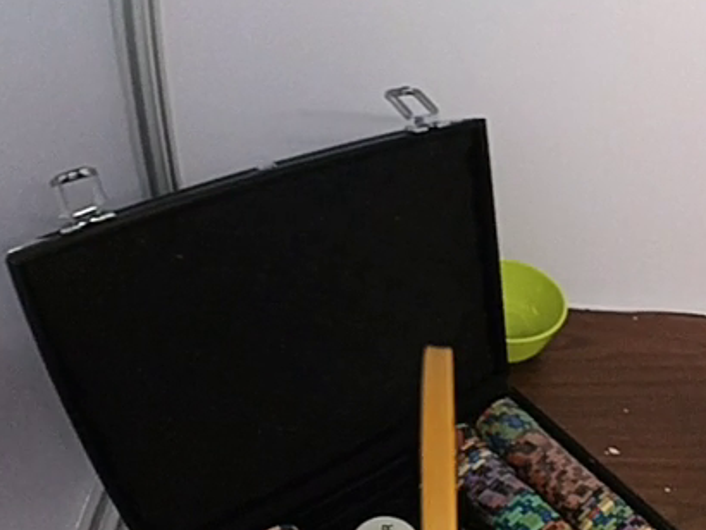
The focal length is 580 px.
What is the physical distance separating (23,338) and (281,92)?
28.6cm

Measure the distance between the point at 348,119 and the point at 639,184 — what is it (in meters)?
0.270

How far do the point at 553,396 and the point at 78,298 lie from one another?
14.83 inches

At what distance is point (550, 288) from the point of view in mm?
506

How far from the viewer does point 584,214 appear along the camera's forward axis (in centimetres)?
50.7

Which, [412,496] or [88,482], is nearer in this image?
[412,496]

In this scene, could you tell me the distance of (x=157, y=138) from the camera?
501 mm

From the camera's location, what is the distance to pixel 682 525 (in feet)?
1.158

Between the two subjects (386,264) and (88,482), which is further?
(88,482)

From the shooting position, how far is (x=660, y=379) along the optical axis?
473mm

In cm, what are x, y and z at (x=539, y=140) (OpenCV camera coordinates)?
(16.0, -10.9, 47.4)

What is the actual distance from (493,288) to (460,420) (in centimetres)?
9.9

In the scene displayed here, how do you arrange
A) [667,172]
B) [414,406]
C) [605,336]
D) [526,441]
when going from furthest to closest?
[605,336] → [667,172] → [414,406] → [526,441]

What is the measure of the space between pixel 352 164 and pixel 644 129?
0.939 ft

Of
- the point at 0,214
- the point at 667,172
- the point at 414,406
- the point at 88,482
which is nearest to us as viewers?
the point at 0,214

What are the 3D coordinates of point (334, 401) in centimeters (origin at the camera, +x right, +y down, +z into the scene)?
(-1.3, 8.8, 36.8)

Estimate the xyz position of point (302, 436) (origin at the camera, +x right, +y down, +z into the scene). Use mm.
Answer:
(-34, 109, 360)

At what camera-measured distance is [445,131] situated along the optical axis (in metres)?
0.361

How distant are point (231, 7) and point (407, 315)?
11.36 inches

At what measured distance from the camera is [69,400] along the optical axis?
26.9 centimetres

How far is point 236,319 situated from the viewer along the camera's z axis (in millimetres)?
320

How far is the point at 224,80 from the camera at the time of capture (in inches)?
18.93

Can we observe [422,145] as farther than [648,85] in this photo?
No
